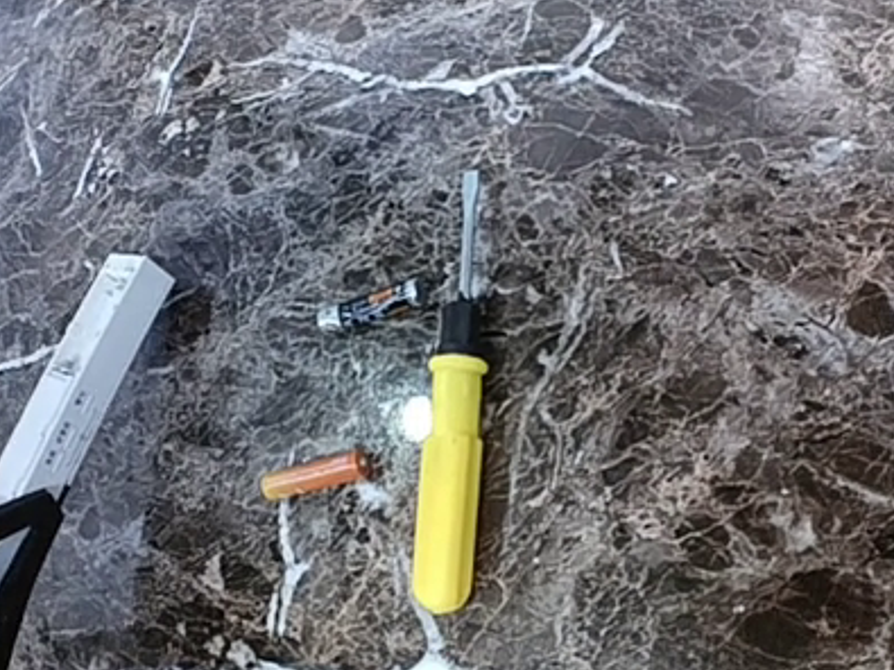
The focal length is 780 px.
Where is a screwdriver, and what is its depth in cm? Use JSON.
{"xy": [442, 567], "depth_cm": 23.4}
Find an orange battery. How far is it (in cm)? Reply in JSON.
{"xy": [342, 469], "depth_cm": 26.7}
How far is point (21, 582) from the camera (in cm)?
26.5
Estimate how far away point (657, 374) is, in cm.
23.1
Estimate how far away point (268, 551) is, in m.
0.284
